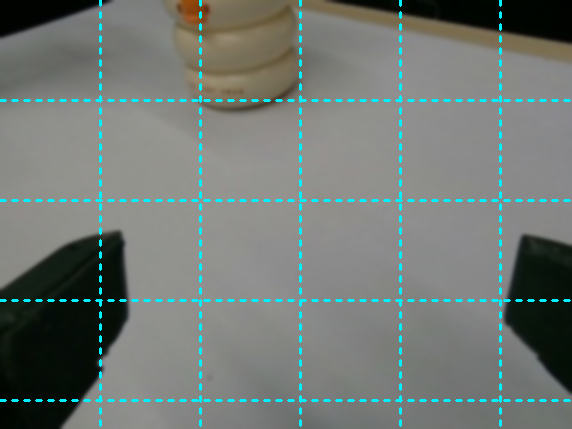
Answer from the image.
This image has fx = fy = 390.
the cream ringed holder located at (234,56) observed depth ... 29.0 centimetres.
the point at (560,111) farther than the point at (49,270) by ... 21.4 centimetres.
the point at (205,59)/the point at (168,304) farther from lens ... The point at (205,59).
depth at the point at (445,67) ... 34.8 centimetres.
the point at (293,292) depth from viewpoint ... 19.3 centimetres.
